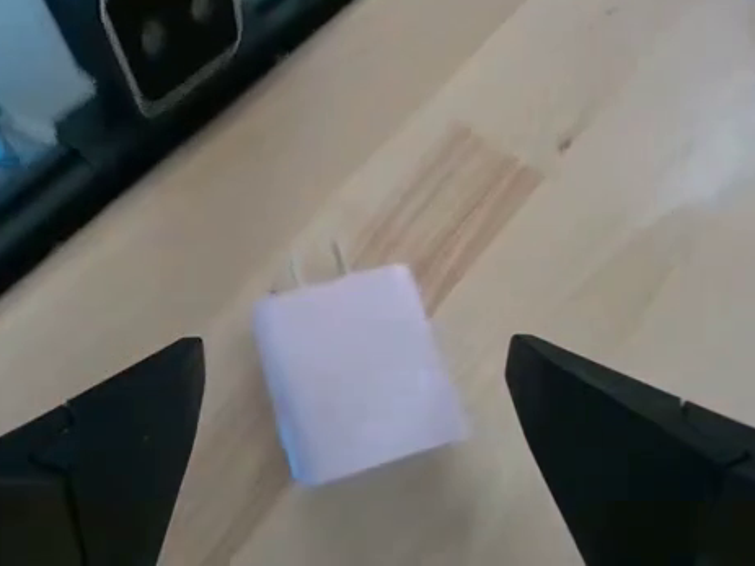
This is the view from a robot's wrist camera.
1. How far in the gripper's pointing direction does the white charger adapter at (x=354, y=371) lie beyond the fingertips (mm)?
8 mm
